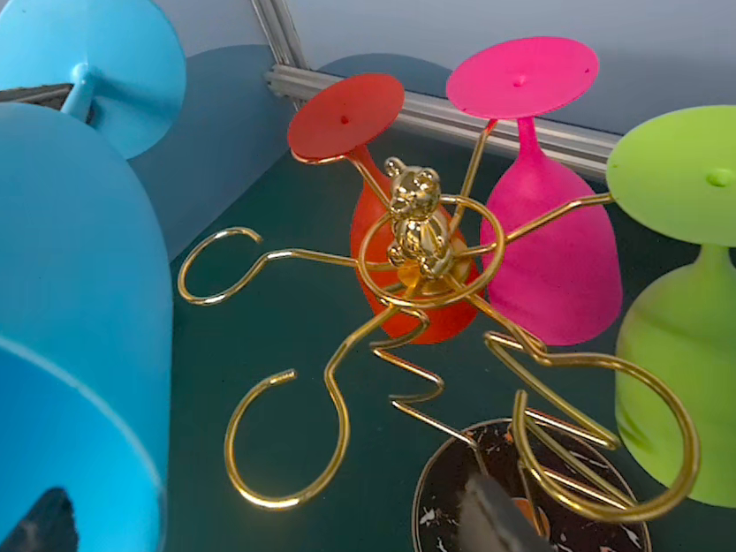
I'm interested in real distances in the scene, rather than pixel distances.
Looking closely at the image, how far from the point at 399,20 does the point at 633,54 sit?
0.867ft

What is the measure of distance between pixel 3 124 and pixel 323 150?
0.817 feet

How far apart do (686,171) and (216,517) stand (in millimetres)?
471

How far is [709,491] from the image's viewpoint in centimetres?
34.4

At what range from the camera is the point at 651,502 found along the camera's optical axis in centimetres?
19.8

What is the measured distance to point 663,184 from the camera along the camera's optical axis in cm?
26.2

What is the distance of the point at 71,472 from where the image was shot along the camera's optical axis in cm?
12.7

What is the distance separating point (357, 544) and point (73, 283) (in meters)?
0.477

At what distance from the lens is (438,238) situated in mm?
275

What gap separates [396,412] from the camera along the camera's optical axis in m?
0.586

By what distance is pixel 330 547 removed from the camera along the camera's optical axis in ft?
1.729

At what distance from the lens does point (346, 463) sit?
0.567 m

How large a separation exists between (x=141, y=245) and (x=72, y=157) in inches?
0.89

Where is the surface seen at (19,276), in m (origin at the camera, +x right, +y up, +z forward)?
(-0.051, 0.000, 0.081)

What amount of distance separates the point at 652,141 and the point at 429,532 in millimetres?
330

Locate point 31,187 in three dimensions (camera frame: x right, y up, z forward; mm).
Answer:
(-60, 14, 96)

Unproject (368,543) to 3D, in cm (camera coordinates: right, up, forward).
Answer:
(-0.6, -19.4, 52.3)

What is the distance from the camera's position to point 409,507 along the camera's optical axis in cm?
53.1
